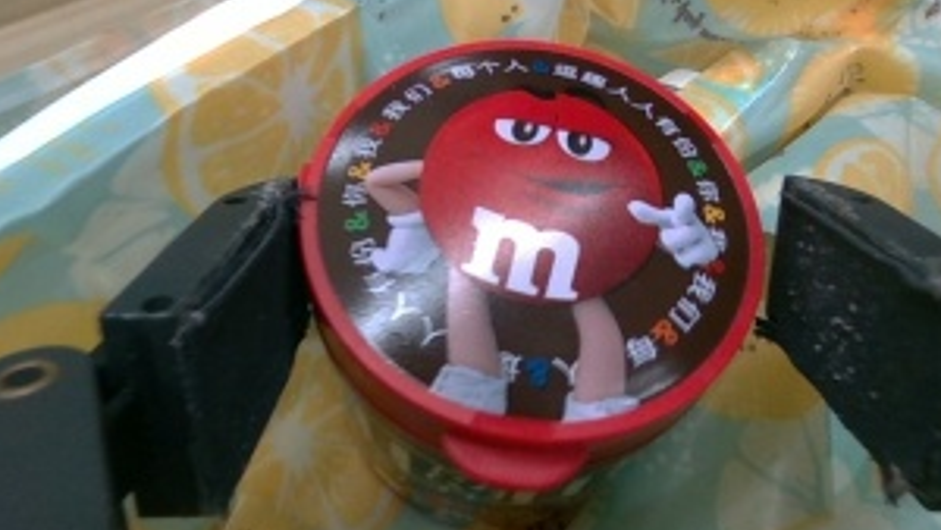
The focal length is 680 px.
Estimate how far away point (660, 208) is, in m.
0.079
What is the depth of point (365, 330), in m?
0.070
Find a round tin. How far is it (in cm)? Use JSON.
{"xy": [534, 239], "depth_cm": 7.6}
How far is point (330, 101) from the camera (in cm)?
11.5
